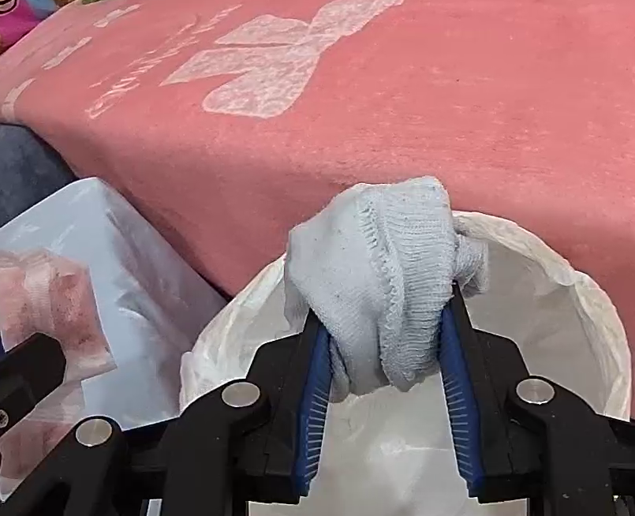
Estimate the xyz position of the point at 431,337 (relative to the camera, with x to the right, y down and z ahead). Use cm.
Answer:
(2.5, 1.8, 10.7)

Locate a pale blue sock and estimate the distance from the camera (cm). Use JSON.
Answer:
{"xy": [384, 276], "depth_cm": 10.7}

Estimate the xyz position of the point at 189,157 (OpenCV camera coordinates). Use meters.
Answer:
(-0.122, -0.091, 0.444)

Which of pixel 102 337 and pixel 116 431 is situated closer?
pixel 116 431

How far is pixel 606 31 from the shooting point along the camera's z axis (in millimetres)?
352

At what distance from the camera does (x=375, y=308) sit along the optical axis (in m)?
0.106

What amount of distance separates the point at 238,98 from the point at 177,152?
79 mm

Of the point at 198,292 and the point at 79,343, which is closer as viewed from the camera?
the point at 79,343

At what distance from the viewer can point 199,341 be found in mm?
297

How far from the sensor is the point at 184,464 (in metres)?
0.069

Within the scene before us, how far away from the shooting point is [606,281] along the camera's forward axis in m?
0.265

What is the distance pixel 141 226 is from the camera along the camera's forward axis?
1.678 ft

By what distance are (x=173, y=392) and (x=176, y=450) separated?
26.1cm

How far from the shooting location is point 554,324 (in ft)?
0.902

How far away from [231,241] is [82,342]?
0.350 meters

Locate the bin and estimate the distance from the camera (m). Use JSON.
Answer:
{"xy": [575, 324], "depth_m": 0.252}

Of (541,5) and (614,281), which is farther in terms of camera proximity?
(541,5)

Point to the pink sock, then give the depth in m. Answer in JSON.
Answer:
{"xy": [48, 304], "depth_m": 0.135}

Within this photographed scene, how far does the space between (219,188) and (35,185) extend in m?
0.540

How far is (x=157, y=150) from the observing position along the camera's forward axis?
470 mm
